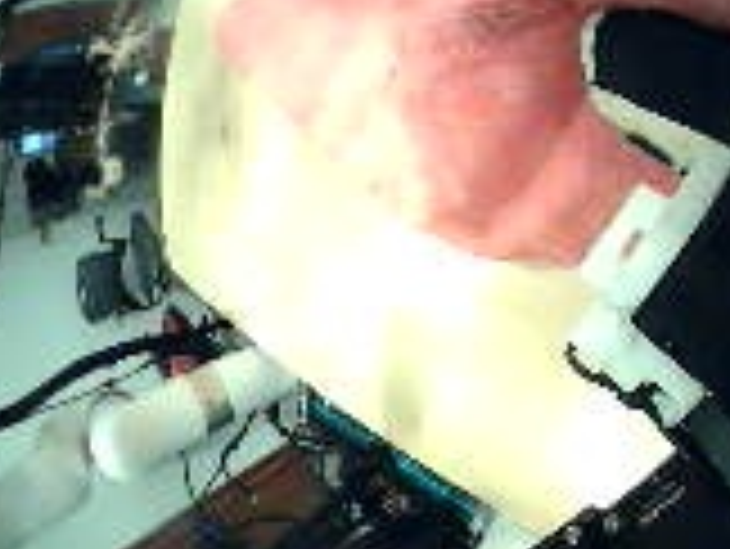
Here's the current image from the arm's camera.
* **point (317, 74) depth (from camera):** 0.294 meters
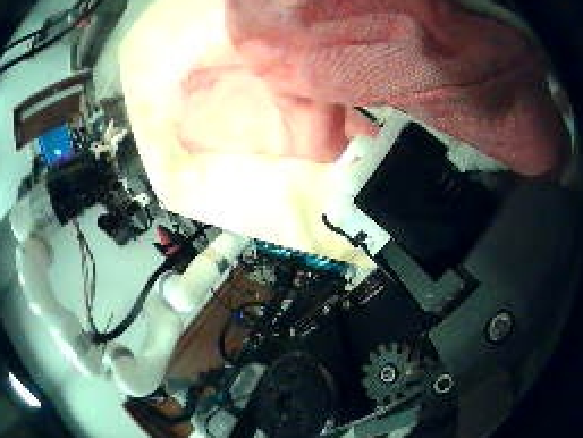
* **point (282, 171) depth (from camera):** 0.336 meters
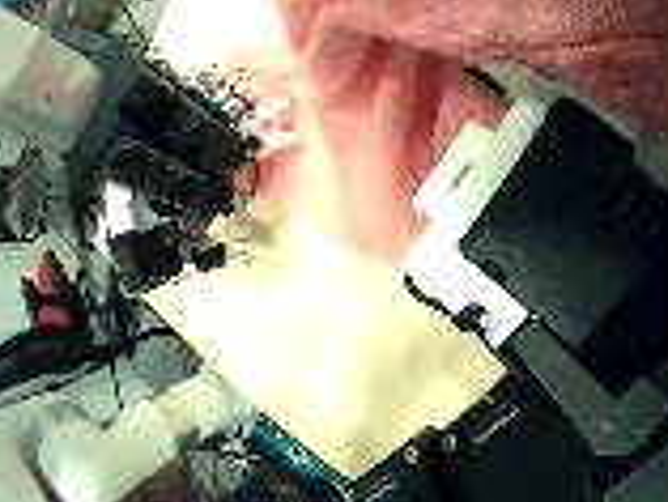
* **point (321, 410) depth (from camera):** 0.387 meters
